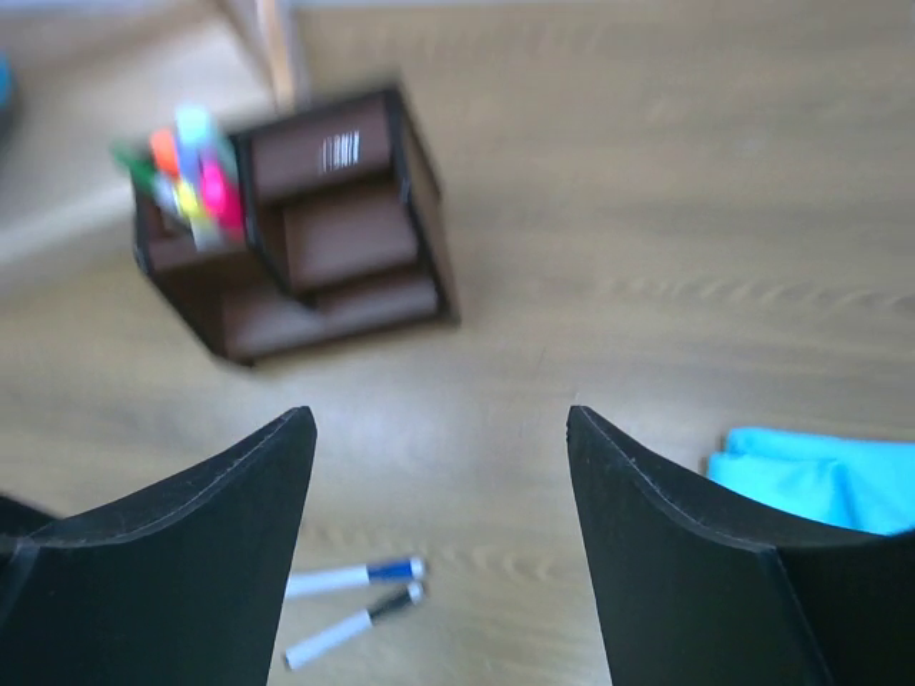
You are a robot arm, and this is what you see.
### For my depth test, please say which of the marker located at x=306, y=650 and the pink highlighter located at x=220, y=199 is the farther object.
The marker

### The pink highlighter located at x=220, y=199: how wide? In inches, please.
0.9 in

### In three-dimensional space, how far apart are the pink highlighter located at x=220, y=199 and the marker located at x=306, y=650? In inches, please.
12.2 in

